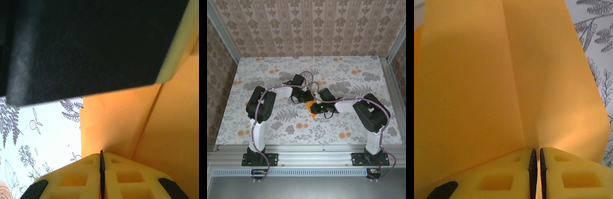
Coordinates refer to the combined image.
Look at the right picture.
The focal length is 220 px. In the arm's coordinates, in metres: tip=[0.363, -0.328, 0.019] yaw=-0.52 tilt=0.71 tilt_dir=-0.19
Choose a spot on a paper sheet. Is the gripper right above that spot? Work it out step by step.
Paper sheet: at (492, 83)
Spot straight below the gripper: (535, 156)
Offset right in the image ≈ -0.019 m
Offset up in the image ≈ 0.037 m
Image right, in the arm's axes = (cos(yaw), sin(yaw)) = (cos(-0.52), sin(-0.52)) = (0.868, -0.497)
Image up, in the arm's axes = (-sin(yaw), cos(yaw)) = (0.497, 0.868)
Move = offset right · image right + offset up · image up = -0.019 · (0.868, -0.497) + 0.037 · (0.497, 0.868) = (0.002, 0.042) m
Goal = tip + move = (0.363, -0.328) + (0.002, 0.042) = (0.365, -0.286) m
Distance to move = √(0.002² + 0.042²) = 0.042 m
Lined up (within 0.02 m)? 0.042 ≥ 0.02, so no
